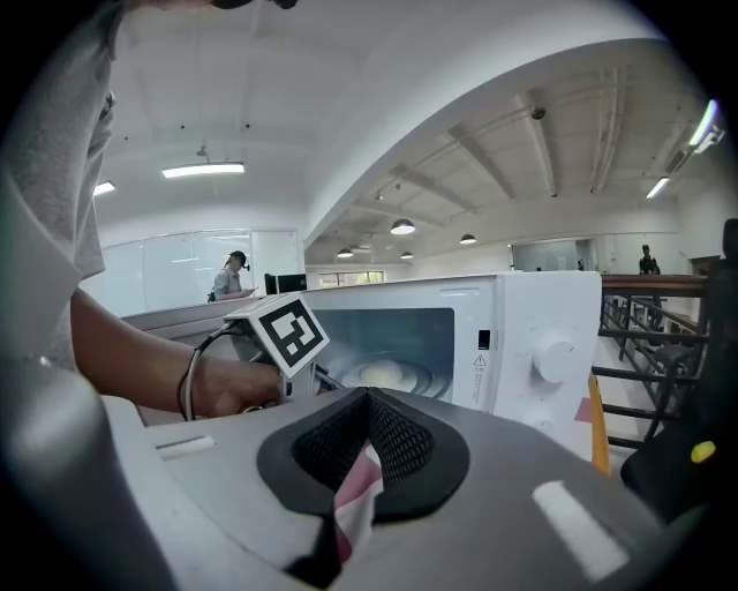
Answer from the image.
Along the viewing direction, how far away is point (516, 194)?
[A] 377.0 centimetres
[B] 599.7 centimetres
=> A
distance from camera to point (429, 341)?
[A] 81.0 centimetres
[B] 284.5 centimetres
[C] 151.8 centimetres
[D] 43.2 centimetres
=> D
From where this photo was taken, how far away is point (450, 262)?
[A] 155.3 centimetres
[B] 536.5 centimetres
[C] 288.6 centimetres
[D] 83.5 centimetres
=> B
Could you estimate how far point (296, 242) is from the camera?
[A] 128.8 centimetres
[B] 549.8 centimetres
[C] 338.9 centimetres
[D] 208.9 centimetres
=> C
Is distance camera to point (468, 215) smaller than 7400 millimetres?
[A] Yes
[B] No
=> A
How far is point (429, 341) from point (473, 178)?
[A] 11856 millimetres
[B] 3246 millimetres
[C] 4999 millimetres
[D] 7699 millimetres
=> C
